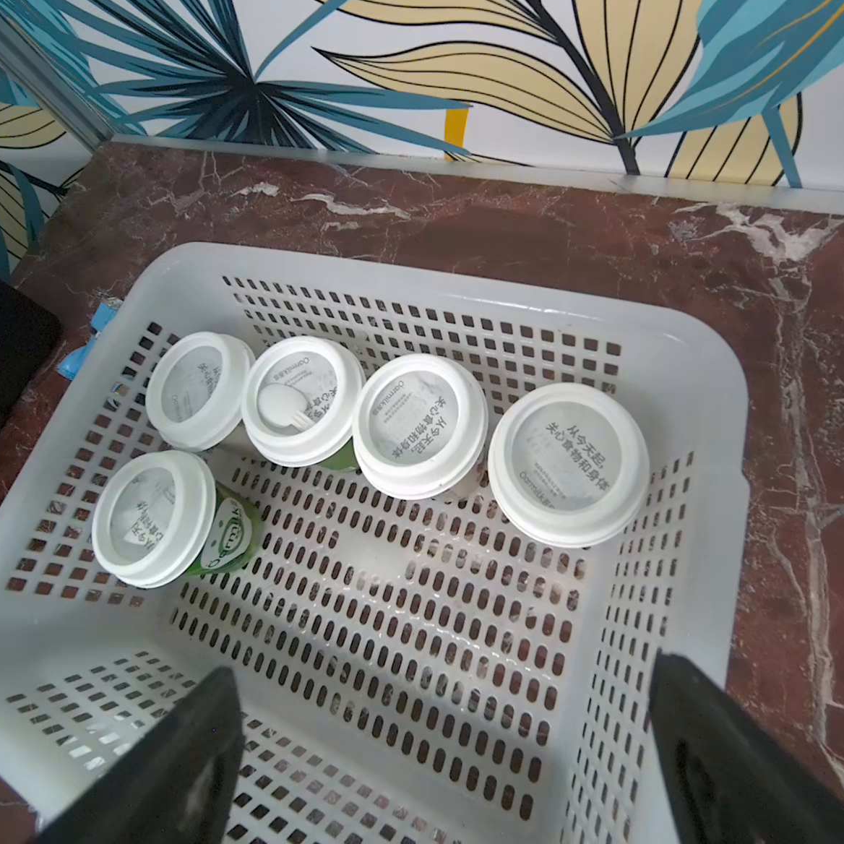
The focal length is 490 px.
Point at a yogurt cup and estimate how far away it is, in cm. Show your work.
Location: (568, 451)
Edges: (488, 465), (649, 465)
Apparent span = 649 − 488 = 161 px
True span ≈ 6.9 cm
Distance = focal length × true span ÷ apparent span = 490 × 6.9 ÷ 161 = 21.0 cm
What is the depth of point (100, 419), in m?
0.297
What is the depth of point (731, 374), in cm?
19.1
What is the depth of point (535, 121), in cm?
38.6
